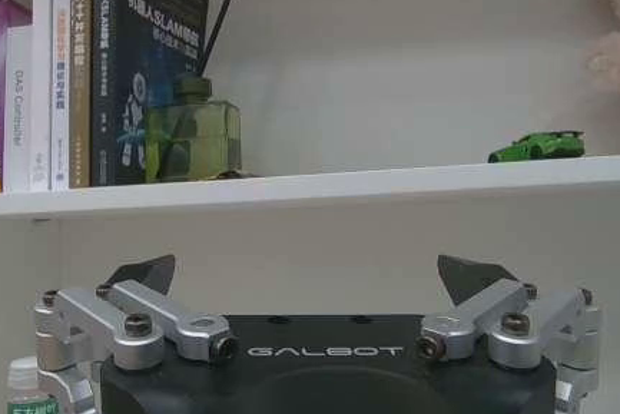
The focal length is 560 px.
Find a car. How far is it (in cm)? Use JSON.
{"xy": [537, 145], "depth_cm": 42.2}
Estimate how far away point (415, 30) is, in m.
0.670
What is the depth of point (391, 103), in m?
0.664
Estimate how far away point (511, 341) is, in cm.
12.2
